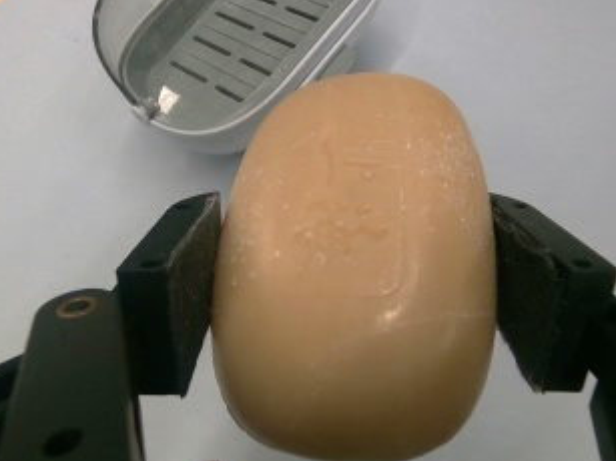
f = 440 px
Operator: What's the camera's distance to the surface at (x=229, y=33)? I need it in millimetres.
Robot: Roughly 199 millimeters.
Operator: What's the camera's distance to the surface at (x=189, y=161)? I need it in millimetres.
Robot: Roughly 222 millimeters.
Operator: What's the camera's distance to the surface at (x=215, y=49)? I need it in millimetres.
Robot: Roughly 197 millimeters.
Operator: What's the camera's distance to the surface at (x=117, y=307)? I need it in millimetres.
Robot: Roughly 73 millimeters.
Operator: What's the camera's distance to the surface at (x=79, y=411)? I need it in millimetres.
Robot: Roughly 53 millimeters.
Operator: What's the camera's distance to the surface at (x=524, y=407)? I need it in millimetres.
Robot: Roughly 185 millimeters.
Operator: I'm checking: the surface at (x=440, y=73) further than 180 millimeters from the camera?
Robot: Yes
Operator: Roughly how far is the surface at (x=79, y=411) from the surface at (x=189, y=161) in the actual scene? I need it in millimetres.
Robot: About 181 millimeters.
